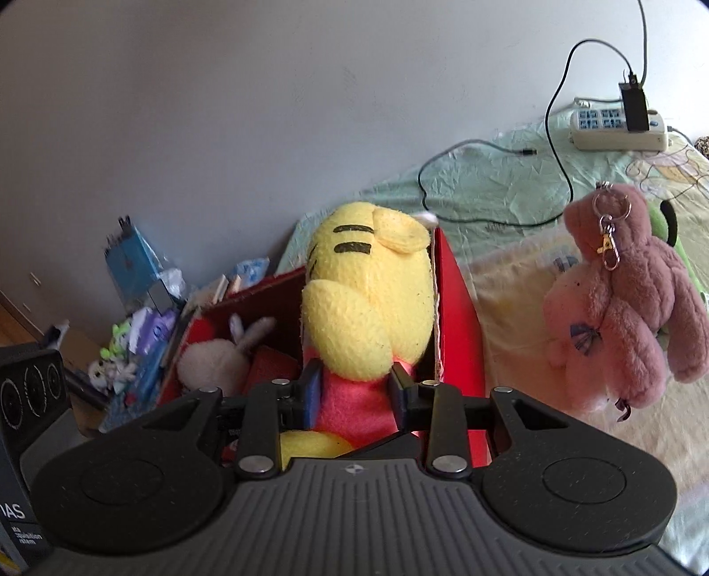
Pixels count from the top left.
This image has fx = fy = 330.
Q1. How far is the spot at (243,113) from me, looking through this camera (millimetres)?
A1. Roughly 564 mm

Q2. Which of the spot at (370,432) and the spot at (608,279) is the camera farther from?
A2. The spot at (608,279)

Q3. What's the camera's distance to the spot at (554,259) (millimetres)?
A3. Roughly 304 mm

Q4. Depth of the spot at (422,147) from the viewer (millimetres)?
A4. Roughly 585 mm

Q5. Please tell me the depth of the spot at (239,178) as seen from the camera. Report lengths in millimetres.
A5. Roughly 672 mm

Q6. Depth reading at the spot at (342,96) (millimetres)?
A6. Roughly 531 mm

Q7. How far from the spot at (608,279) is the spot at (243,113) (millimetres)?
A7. Roughly 649 mm

